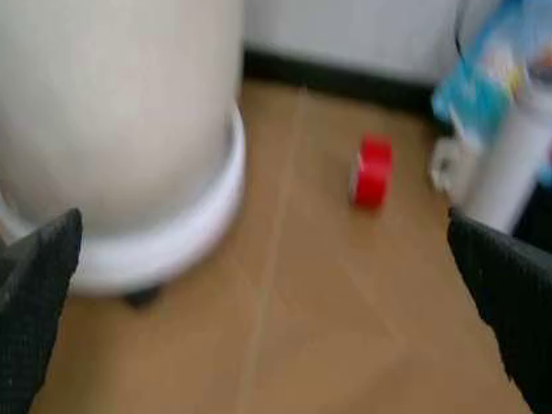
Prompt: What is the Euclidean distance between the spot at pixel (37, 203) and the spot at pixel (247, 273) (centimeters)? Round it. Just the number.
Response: 33

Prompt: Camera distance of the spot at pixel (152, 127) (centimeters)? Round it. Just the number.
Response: 49

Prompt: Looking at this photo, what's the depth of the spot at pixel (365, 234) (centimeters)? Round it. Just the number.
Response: 78

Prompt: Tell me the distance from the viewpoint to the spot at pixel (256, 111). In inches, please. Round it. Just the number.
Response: 38

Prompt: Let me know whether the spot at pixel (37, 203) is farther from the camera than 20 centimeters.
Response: yep

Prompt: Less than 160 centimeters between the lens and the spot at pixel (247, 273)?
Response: yep

